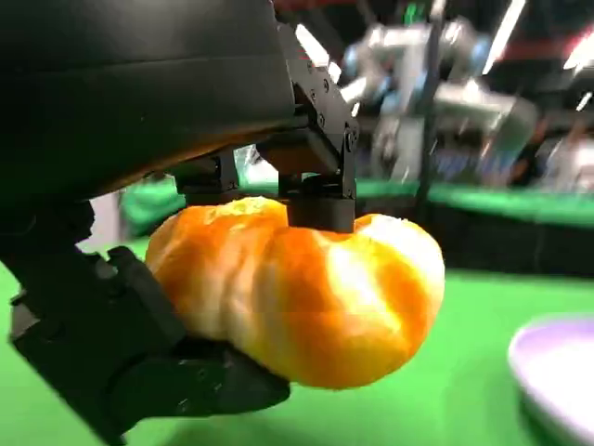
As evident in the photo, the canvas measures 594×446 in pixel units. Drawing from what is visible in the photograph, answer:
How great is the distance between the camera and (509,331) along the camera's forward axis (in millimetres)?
268

